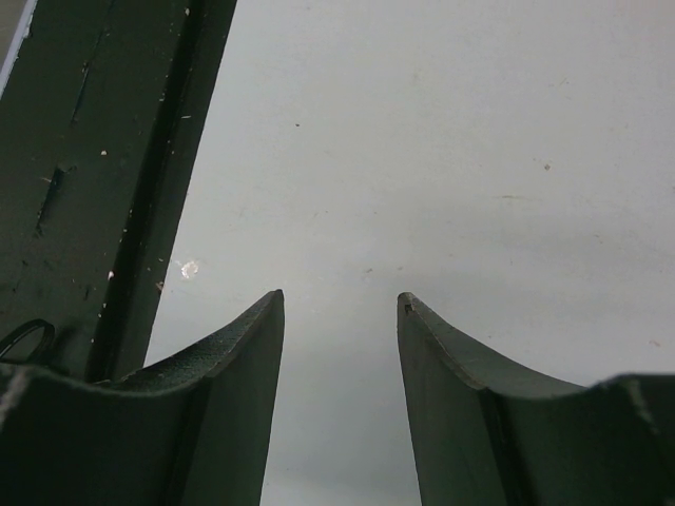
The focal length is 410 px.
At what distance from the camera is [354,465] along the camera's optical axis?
248 mm

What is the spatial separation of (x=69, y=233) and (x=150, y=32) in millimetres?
166

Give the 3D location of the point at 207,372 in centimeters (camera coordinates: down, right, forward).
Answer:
(2.2, -2.6, 7.8)

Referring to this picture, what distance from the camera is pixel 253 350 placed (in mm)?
101

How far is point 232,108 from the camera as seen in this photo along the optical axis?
0.995 feet

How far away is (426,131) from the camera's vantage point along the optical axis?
0.296 metres

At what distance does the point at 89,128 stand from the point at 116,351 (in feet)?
0.535

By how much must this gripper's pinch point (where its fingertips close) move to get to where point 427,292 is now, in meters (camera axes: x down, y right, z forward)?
(0.007, 0.057, 0.121)

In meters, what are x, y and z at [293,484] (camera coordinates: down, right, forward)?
(0.138, -0.029, 0.247)

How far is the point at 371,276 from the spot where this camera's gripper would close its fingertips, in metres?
0.126

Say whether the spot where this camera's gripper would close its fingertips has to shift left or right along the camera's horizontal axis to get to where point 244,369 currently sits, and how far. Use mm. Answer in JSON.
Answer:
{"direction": "left", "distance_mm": 21}

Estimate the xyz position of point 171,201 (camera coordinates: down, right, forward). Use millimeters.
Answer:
(-40, -127, 305)

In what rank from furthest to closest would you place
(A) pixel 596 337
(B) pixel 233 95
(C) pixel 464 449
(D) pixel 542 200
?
(B) pixel 233 95, (D) pixel 542 200, (A) pixel 596 337, (C) pixel 464 449

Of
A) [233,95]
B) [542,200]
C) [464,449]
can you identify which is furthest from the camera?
[233,95]

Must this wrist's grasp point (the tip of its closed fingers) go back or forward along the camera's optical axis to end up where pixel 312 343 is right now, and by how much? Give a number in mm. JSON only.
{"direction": "forward", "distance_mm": 115}

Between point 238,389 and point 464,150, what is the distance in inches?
9.98

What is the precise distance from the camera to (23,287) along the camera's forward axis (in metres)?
0.272

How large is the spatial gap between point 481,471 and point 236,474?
0.050 metres

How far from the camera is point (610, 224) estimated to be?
0.278m

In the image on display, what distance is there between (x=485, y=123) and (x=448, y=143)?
0.032 m

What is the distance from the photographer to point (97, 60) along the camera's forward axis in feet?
1.019

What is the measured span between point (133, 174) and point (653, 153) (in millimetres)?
369

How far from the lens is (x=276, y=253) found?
0.913 feet

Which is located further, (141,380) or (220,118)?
(220,118)

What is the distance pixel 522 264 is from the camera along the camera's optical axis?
0.274 metres

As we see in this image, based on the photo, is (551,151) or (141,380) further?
(551,151)
